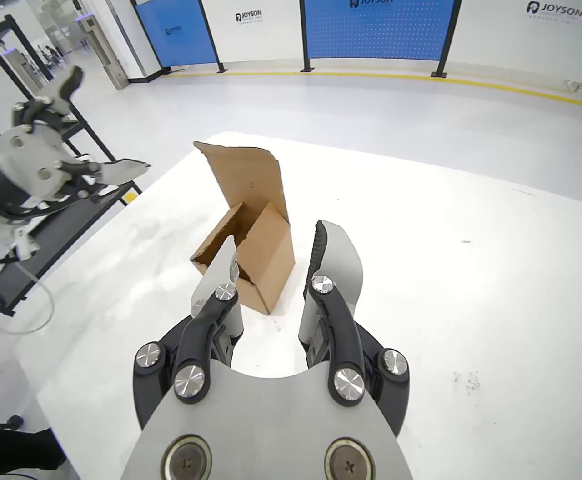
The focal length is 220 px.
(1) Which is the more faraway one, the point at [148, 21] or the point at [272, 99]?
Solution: The point at [148, 21]
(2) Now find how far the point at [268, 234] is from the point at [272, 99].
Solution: 253.4 centimetres
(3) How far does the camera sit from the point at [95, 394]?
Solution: 23.9 centimetres
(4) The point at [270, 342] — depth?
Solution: 24.5 centimetres
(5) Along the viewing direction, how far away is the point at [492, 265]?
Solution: 24.2 centimetres
